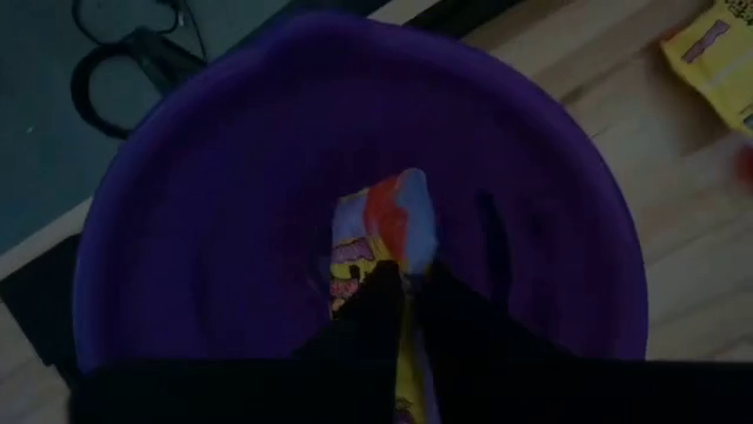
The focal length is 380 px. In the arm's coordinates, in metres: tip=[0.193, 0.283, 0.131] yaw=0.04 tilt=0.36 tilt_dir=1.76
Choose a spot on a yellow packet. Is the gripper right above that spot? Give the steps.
Yellow packet: pixel (382, 230)
Where the gripper would land: (408, 247)
Error right in the picture ~ -0.009 m
Error up in the picture ~ 0.015 m
Picture right, in the arm's axes = (cos(yaw), sin(yaw)) = (cos(0.04), sin(0.04)) = (0.999, 0.040)
Picture up, in the arm's axes = (-sin(yaw), cos(yaw)) = (-0.040, 0.999)
Move = error right * picture right + error up * picture up = -0.009 * (0.999, 0.040) + 0.015 * (-0.040, 0.999) = (-0.010, 0.015) m
Target = tip + move = (0.193, 0.283) + (-0.010, 0.015) = (0.183, 0.298) m
Distance to move = sqrt((-0.010)**2 + 0.015**2) = 0.018 m
Lined up (within 0.02 m)? 0.018 < 0.02, so yes
